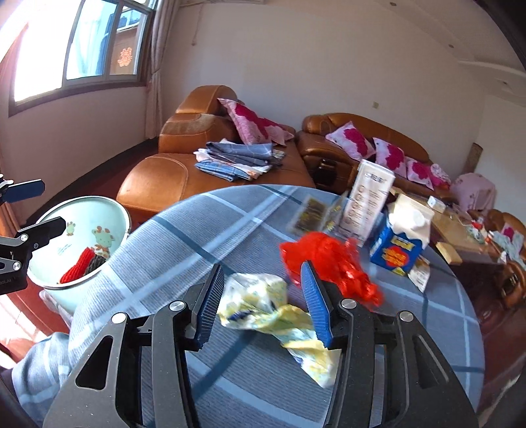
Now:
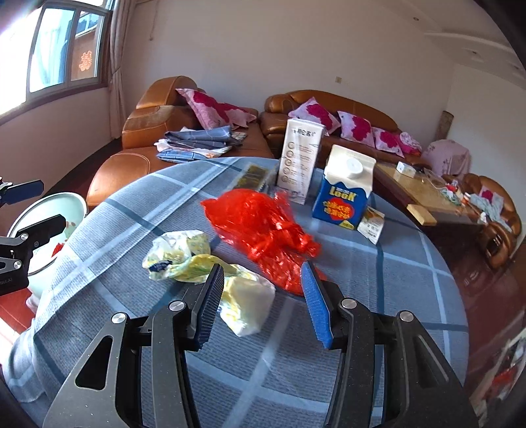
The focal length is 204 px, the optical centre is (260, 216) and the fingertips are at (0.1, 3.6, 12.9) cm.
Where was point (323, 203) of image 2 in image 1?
[383, 250]
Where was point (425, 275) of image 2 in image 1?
[458, 322]
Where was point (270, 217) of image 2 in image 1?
[341, 265]
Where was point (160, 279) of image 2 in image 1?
[236, 328]
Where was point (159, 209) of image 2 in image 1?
[221, 239]
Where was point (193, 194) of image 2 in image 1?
[256, 226]
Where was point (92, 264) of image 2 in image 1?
[145, 298]
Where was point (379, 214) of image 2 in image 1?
[425, 262]
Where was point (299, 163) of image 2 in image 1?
[366, 207]
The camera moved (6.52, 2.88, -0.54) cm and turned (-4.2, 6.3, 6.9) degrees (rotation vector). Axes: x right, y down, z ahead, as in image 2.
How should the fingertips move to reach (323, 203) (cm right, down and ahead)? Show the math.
In image 1: (383, 250)
Lens distortion: too large to triangulate
Depth by eye ~ 28.6 cm
Right of the camera ~ 9.3 cm
Down from the camera ~ -1.8 cm
Offset = (right, down, depth) - fingertips = (9.3, -1.8, 28.6) - (0.1, 3.6, 12.9) = (9.2, -5.4, 15.7) cm
Is that point where the fingertips would close? no
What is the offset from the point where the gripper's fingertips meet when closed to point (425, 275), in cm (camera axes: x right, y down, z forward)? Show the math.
In image 1: (458, 322)
Lens distortion: too large to triangulate
Depth by eye ~ 21.2 cm
Right of the camera ~ 24.0 cm
Down from the camera ~ 8.6 cm
Offset = (right, down, depth) - fingertips = (24.0, 8.6, 21.2) - (0.1, 3.6, 12.9) = (23.9, 5.0, 8.3) cm
Is that point where the fingertips would close? no
